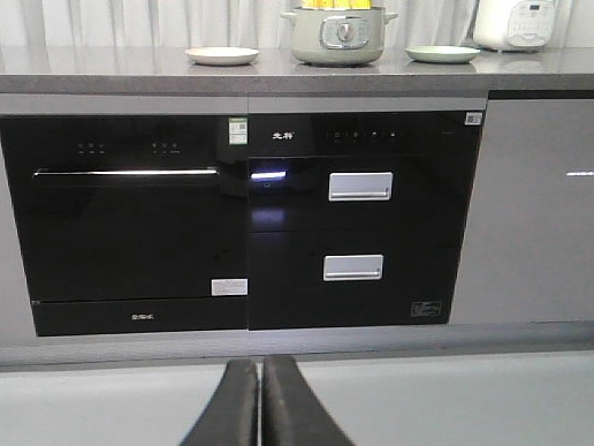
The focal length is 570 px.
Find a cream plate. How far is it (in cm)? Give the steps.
Position in the image: (215, 54)
Endpoints: (188, 56), (256, 56)
Span in the image = 256 - 188 = 68 px
Physical span: about 17.3 cm
Depth = focal length * physical span / span in the image = 570 * 17.3 / 68 = 145.0 cm
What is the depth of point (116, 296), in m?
1.55
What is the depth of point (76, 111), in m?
1.33
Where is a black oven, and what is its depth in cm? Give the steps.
Position in the image: (130, 206)
Endpoints: (17, 225), (245, 224)
Span in the image = sqrt((245 - 17)^2 + (225 - 224)^2) = 228 px
Physical span: about 57.2 cm
Depth = focal length * physical span / span in the image = 570 * 57.2 / 228 = 143.0 cm
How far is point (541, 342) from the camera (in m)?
1.73
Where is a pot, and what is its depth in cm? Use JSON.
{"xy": [330, 37], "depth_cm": 138.7}
